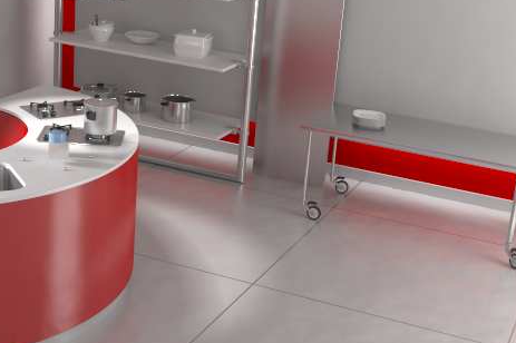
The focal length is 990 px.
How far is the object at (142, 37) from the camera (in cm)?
766.1
